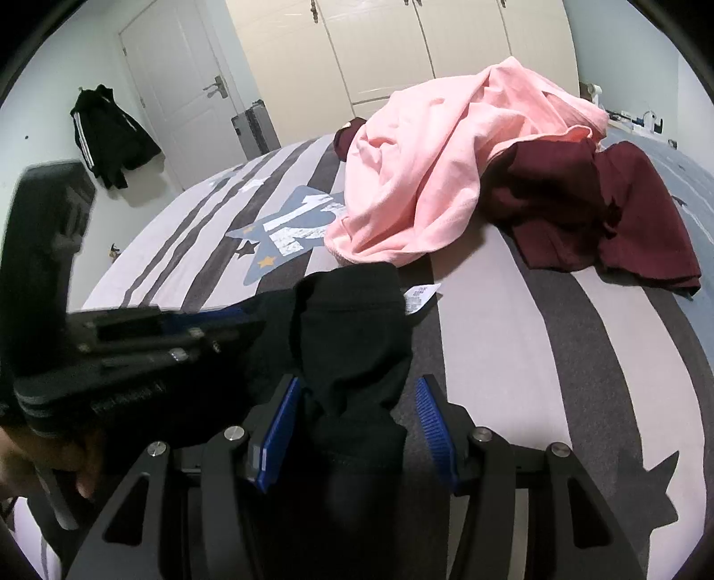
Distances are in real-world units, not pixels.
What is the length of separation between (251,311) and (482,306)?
142 millimetres

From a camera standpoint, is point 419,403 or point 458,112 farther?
point 458,112

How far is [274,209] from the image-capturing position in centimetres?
33.2

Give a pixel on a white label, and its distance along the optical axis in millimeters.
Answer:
(420, 296), 160 millimeters

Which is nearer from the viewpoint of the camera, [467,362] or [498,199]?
[467,362]

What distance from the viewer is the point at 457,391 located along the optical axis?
0.12 m

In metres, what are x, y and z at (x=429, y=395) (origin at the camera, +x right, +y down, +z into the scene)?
(0.028, 0.033, 0.100)

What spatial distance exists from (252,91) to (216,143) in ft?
1.64

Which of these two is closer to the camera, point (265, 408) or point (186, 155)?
point (265, 408)

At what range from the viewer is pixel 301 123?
41.87 inches

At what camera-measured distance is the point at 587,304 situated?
0.411ft

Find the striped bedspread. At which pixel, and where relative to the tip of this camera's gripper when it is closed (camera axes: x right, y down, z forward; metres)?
[558,357], offset (0.103, -0.012, -0.016)

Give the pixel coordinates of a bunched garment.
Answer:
[353,339]

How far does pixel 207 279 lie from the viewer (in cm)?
25.9

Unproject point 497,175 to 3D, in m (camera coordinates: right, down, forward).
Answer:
(0.098, -0.094, 0.157)

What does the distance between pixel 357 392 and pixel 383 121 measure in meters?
0.26

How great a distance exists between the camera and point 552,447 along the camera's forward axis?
6.2 centimetres

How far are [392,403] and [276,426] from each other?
6.1 centimetres

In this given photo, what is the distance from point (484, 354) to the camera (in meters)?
0.13

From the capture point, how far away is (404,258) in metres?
0.16
